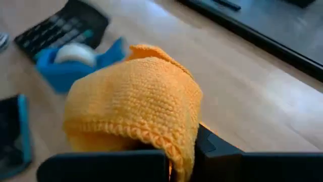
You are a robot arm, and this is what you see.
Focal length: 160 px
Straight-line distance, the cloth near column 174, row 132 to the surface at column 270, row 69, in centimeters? 34.1 centimeters.
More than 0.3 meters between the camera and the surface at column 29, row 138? Nope.
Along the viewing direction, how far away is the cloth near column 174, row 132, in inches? 2.4 inches.
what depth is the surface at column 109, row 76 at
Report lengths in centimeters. 7.8 centimeters.
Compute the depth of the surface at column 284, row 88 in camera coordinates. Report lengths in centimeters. 29.5 centimeters.
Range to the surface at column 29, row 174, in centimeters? 18.7 centimeters.
